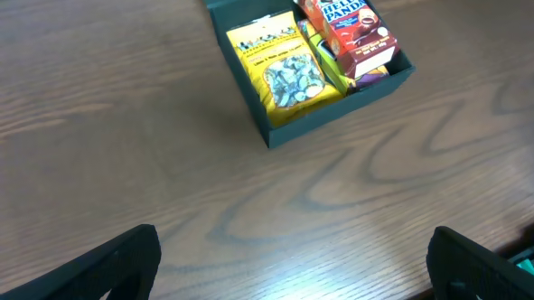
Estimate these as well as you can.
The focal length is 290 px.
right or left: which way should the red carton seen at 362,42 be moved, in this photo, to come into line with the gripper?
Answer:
left
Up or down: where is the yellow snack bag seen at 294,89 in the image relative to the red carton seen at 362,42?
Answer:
down
